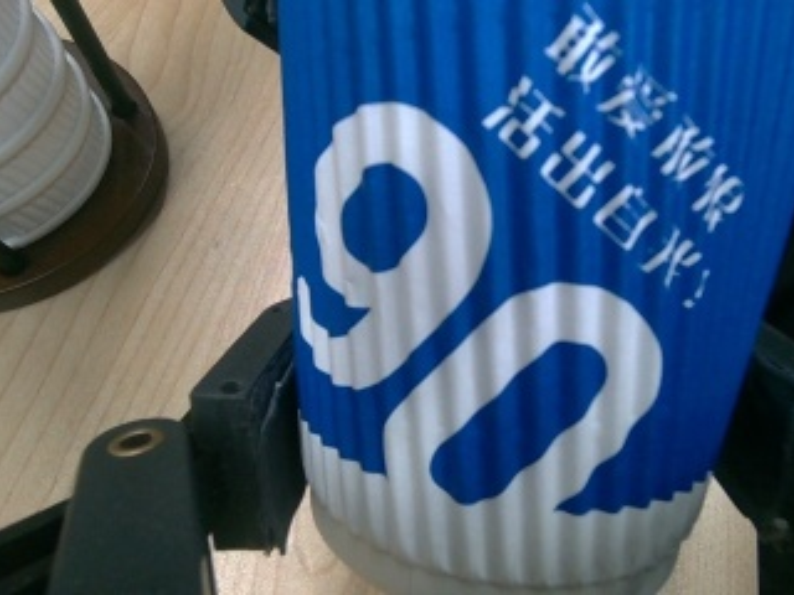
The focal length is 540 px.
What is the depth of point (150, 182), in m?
0.182
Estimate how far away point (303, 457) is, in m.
0.074
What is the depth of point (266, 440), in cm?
6.9
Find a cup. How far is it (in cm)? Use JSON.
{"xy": [549, 149], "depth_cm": 4.7}
